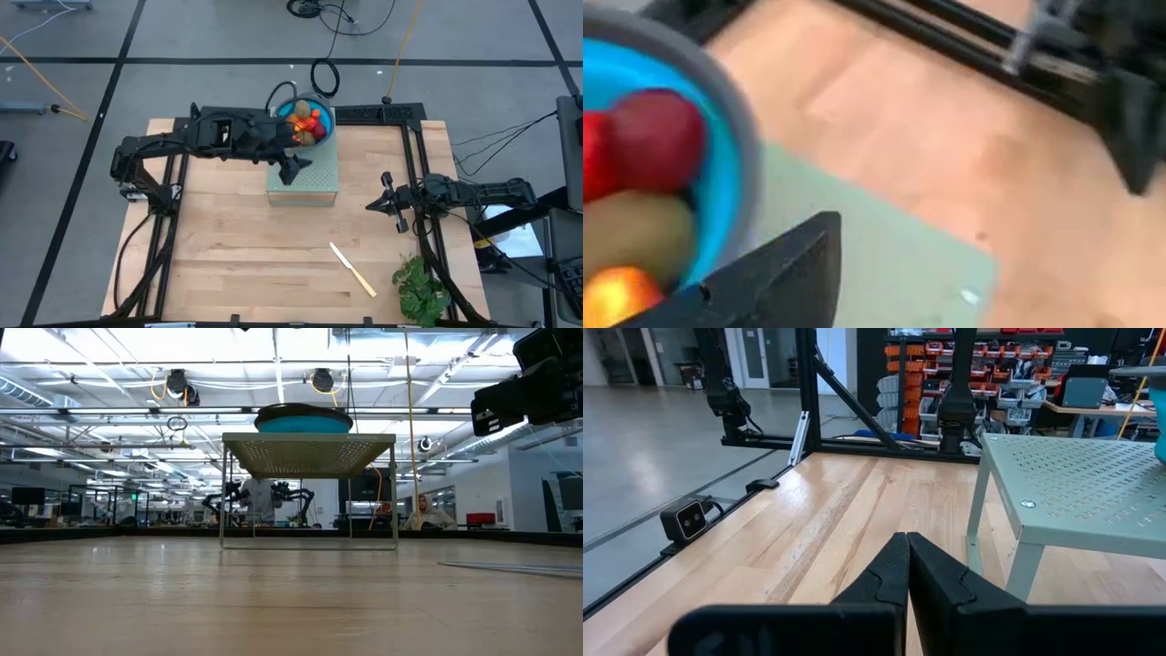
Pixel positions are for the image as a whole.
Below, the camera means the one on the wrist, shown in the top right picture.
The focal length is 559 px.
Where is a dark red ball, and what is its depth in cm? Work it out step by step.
Pixel: (655, 138)
Endpoints: (654, 89), (654, 191)
Size in the image = 191 - 89 = 102 px
True size ≈ 4.6 cm
Depth = focal length * true size / size in the image = 559 * 4.6 / 102 = 25.2 cm
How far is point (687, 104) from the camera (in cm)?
25.5
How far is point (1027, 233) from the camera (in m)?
0.53
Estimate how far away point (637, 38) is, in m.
0.28
